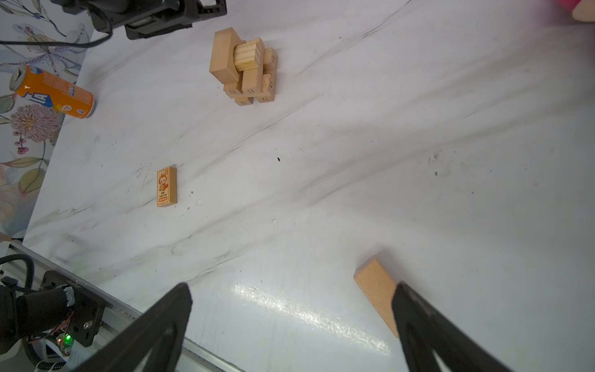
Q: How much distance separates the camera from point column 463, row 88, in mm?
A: It's 235 mm away.
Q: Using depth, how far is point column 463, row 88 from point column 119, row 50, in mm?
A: approx 713 mm
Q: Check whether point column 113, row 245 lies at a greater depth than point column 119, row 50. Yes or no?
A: no
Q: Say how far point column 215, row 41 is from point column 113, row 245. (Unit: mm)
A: Just about 386 mm.
